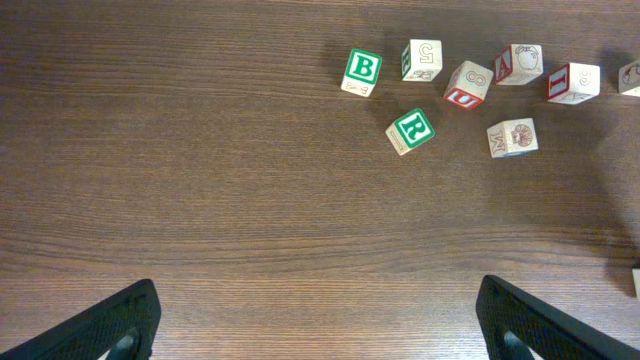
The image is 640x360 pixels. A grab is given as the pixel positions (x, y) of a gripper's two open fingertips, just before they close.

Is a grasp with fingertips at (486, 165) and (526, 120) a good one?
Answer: Yes

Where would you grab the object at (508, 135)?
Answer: [[469, 144], [541, 136]]

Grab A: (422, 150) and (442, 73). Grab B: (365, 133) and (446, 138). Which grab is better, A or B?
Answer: B

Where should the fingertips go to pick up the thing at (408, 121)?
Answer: [[399, 176], [414, 95]]

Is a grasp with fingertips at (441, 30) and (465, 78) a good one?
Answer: No

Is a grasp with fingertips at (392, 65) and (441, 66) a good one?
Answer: Yes

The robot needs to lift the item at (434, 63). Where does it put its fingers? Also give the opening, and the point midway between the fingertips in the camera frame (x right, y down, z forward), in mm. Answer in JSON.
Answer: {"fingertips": [[405, 96], [429, 37]], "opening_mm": 70, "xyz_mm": [98, -117, 330]}

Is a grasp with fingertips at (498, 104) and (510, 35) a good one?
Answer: Yes

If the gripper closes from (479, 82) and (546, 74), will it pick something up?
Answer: No

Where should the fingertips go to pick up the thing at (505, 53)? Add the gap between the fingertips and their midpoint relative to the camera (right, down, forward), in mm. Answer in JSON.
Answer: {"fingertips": [[490, 49], [531, 91]], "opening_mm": 61, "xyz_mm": [198, -115, 335]}

